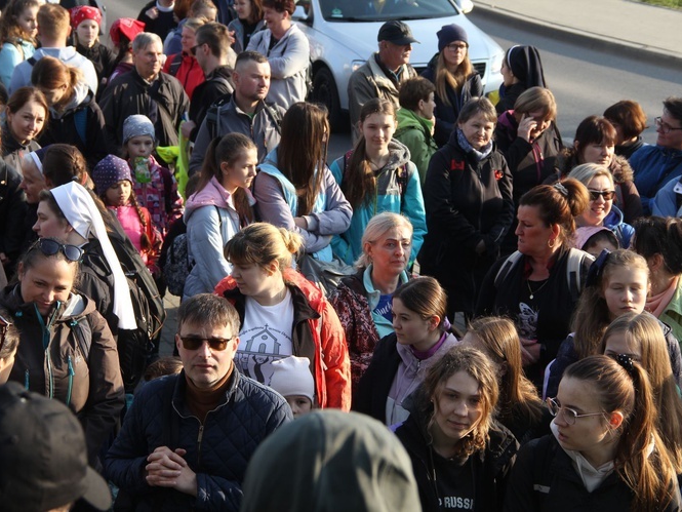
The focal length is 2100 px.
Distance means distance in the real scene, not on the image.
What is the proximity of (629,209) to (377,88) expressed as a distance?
3655 millimetres

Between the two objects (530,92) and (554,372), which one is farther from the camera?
(530,92)

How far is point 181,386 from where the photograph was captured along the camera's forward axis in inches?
358

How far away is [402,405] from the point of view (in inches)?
385

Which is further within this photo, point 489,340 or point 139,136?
point 139,136

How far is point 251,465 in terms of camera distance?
157 inches

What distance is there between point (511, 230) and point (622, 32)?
21.7 metres

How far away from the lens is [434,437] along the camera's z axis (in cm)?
915

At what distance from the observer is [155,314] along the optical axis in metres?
12.3

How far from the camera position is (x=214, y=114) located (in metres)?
16.2

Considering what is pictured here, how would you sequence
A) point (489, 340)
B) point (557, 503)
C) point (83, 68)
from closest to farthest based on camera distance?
point (557, 503) < point (489, 340) < point (83, 68)

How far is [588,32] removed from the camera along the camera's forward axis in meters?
37.1

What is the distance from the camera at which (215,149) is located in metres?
13.5

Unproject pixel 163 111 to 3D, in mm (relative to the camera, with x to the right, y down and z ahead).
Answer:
(-1599, -1303, 18933)

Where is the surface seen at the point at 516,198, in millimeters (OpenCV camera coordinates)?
(1382, -453, 16567)

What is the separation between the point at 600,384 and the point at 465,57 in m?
11.0

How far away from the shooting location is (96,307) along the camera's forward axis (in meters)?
11.3

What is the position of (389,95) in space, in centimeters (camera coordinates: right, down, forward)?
(43, -142, 1872)

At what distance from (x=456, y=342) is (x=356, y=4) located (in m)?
16.9

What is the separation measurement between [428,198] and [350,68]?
11.2m

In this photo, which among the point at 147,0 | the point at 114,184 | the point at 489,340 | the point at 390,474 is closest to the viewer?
the point at 390,474

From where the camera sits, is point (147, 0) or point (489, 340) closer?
point (489, 340)

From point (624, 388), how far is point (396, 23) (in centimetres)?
1072
